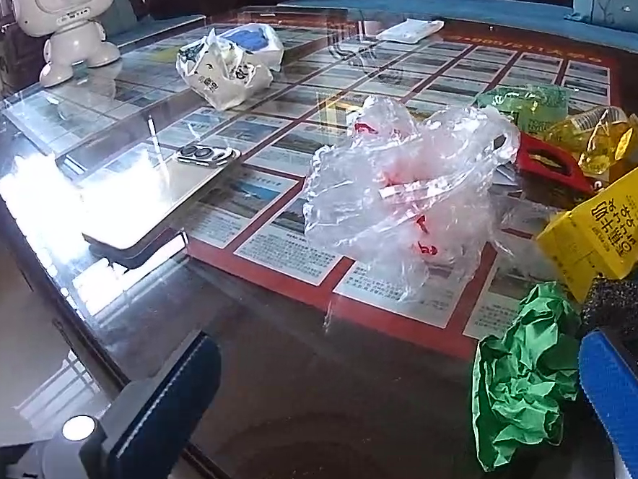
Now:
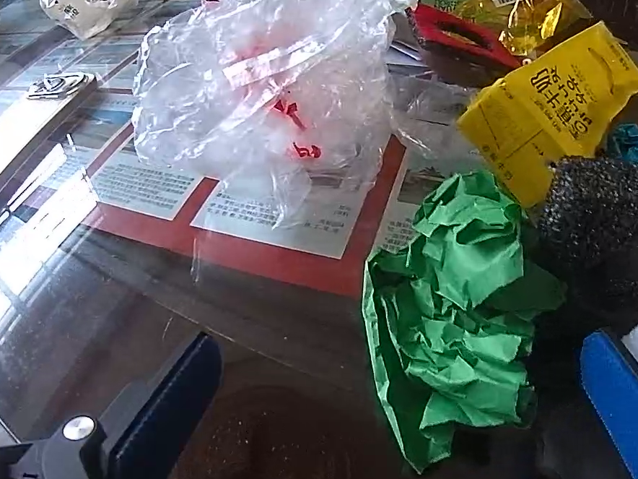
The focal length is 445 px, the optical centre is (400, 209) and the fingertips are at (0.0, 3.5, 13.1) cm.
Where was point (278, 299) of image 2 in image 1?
[394, 351]
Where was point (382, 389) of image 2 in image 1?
[475, 418]
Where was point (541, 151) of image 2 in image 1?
[593, 264]
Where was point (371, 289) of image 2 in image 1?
[479, 358]
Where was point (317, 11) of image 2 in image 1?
[445, 152]
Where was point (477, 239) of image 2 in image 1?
[534, 321]
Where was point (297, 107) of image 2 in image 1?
[425, 219]
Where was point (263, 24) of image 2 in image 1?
[406, 157]
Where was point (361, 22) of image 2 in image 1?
[478, 171]
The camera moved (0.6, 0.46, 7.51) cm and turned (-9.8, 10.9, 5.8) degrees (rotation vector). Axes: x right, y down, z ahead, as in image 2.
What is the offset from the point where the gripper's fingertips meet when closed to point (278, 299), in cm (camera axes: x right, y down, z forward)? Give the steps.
Match in image 1: (394, 351)
Lens distortion: too large to triangulate
Estimated depth ≈ 15.9 cm
Right of the camera ≈ -4.6 cm
Down from the camera ≈ 3.3 cm
From the fingertips = (right, down, depth) - fingertips = (-4.6, 3.3, 15.9) - (0.0, 3.5, 13.1) = (-4.6, -0.2, 2.8) cm
Is that point where the fingertips would close? no
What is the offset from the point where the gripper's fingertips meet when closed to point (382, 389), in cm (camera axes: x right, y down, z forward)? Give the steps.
Match in image 1: (475, 418)
Lens distortion: too large to triangulate
Estimated depth ≈ 11.6 cm
Right of the camera ≈ -0.5 cm
Down from the camera ≈ 5.0 cm
From the fingertips = (right, down, depth) - fingertips = (-0.5, 5.0, 11.6) - (0.0, 3.5, 13.1) = (-0.5, 1.5, -1.5) cm
Is that point where the fingertips would close? maybe
